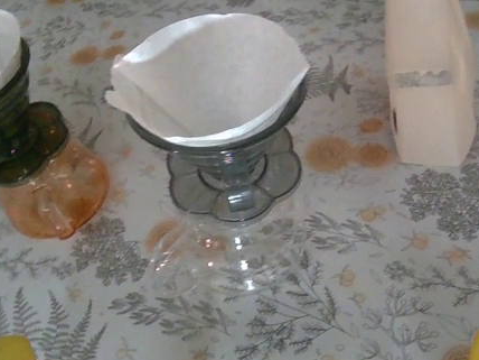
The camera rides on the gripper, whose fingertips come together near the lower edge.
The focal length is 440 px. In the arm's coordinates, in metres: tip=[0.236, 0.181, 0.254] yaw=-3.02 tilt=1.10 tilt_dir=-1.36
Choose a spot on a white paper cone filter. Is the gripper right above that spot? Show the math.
White paper cone filter: pixel (210, 70)
Going straight down, the gripper lands: below the picture
Offset right in the picture ~ -0.035 m
Offset up in the picture ~ 0.196 m
Picture right, in the arm's axes = (cos(yaw), sin(yaw)) = (cos(-3.02), sin(-3.02)) = (-0.993, -0.121)
Picture up, in the arm's axes = (-sin(yaw), cos(yaw)) = (0.121, -0.993)
Move = offset right * picture right + offset up * picture up = -0.035 * (-0.993, -0.121) + 0.196 * (0.121, -0.993) = (0.058, -0.190) m
Target = tip + move = (0.236, 0.181) + (0.058, -0.190) = (0.294, -0.009) m
Distance to move = sqrt(0.058**2 + (-0.190)**2) = 0.199 m
Lined up (within 0.02 m)? 0.199 >= 0.02, so no
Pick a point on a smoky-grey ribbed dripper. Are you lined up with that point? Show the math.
Smoky-grey ribbed dripper: pixel (222, 160)
Going straight down, the gripper lands: below the picture
Offset right in the picture ~ -0.028 m
Offset up in the picture ~ 0.131 m
Picture right, in the arm's axes = (cos(yaw), sin(yaw)) = (cos(-3.02), sin(-3.02)) = (-0.993, -0.121)
Picture up, in the arm's axes = (-sin(yaw), cos(yaw)) = (0.121, -0.993)
Move = offset right * picture right + offset up * picture up = -0.028 * (-0.993, -0.121) + 0.131 * (0.121, -0.993) = (0.044, -0.127) m
Target = tip + move = (0.236, 0.181) + (0.044, -0.127) = (0.280, 0.054) m
Distance to move = sqrt(0.044**2 + (-0.127)**2) = 0.134 m
Lined up (within 0.02 m)? 0.134 >= 0.02, so no
